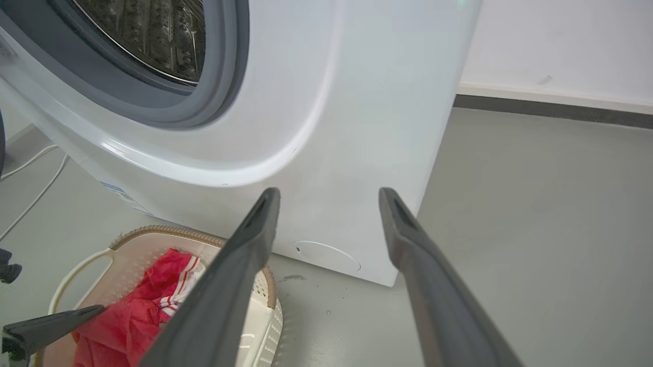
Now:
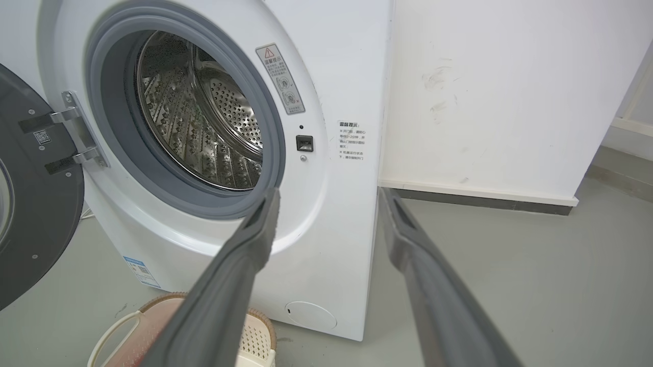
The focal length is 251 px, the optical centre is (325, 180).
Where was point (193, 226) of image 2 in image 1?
[149, 138]
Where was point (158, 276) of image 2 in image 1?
[143, 203]
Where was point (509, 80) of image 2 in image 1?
out of view
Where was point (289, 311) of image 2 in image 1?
[298, 249]
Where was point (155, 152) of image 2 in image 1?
[78, 26]
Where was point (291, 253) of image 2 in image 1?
[287, 177]
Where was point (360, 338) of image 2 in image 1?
[390, 284]
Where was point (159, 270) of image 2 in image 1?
[139, 196]
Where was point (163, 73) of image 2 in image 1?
out of view
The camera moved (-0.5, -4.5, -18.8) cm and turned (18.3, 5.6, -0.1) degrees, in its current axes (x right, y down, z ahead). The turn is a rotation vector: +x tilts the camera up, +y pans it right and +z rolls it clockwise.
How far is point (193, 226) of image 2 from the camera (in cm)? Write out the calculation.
Match in image 1: (149, 138)
Lens distortion: small
Corrected for the turn = (149, 138) rotated by (-18.3, -5.6, 0.1) degrees = (110, 218)
Parallax in x = 110 - 193 = -83 px
Pixels from centre = 110 - 325 = -215 px
Depth = (focal length * move right - pixels from centre * move ahead) / parallax = (251 * (-0.5) - (-215) * (-18.8)) / (-83) = (-125.5 - 4042) / (-83) = -4167.5 / (-83) = 50.2 cm
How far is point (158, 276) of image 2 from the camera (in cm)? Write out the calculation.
Match in image 1: (143, 203)
Lens distortion: small
Corrected for the turn = (143, 203) rotated by (-18.3, -5.6, 0.1) degrees = (83, 295)
Parallax in x = 83 - 158 = -75 px
Pixels from centre = 83 - 325 = -242 px
Depth = (focal length * move right - pixels from centre * move ahead) / parallax = (251 * (-0.5) - (-242) * (-18.8)) / (-75) = (-125.5 - 4549.6) / (-75) = -4675.1 / (-75) = 62.3 cm
